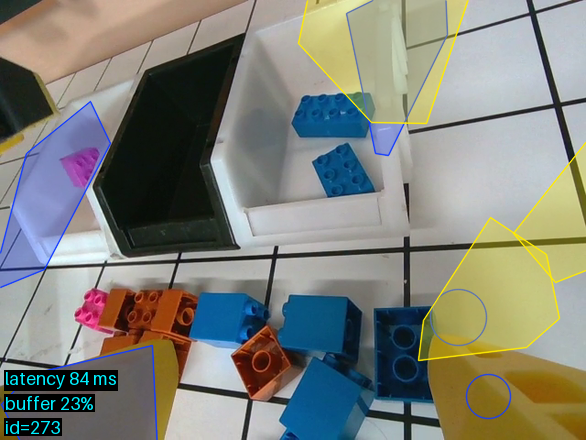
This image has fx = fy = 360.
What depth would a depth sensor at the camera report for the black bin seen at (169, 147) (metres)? About 0.365 metres from the camera.
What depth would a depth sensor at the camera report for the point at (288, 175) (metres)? The depth is 0.312 metres.
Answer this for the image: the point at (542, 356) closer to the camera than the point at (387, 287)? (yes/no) Yes.
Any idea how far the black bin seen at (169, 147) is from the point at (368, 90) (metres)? 0.201 metres
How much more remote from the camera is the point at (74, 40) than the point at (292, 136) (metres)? Roughly 0.292 metres.
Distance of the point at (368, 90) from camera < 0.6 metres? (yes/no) Yes.
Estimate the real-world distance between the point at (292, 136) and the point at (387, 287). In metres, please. ~0.168 metres
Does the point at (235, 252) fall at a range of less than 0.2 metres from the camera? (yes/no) No.
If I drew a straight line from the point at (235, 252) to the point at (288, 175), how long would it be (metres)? It comes to 0.079 metres.
